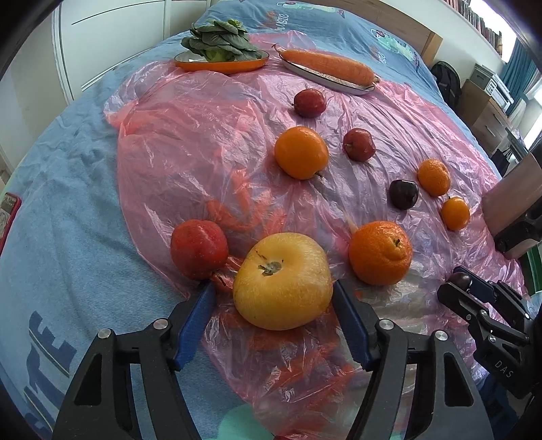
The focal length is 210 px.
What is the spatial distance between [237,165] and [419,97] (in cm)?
59.5

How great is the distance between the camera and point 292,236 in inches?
4.07

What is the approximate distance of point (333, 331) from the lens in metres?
0.104

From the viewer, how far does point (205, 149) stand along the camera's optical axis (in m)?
0.137

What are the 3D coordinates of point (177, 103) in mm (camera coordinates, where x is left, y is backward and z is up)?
(90, -157, 121)

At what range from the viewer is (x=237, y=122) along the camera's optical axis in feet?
0.508

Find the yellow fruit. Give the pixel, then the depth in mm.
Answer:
(283, 281), 86 mm

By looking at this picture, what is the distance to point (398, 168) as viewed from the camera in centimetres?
18.5

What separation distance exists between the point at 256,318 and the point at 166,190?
0.095 m

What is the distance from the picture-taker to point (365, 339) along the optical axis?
6.5 centimetres

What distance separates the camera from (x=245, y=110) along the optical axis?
0.164 metres

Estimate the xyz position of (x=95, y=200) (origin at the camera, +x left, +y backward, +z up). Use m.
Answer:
(0.137, -0.117, 0.022)

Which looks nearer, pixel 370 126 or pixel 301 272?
pixel 301 272

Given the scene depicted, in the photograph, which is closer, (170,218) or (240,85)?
(170,218)

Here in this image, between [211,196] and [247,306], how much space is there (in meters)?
0.070

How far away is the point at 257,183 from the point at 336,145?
96 millimetres

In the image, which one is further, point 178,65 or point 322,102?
point 178,65

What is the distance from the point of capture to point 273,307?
84mm
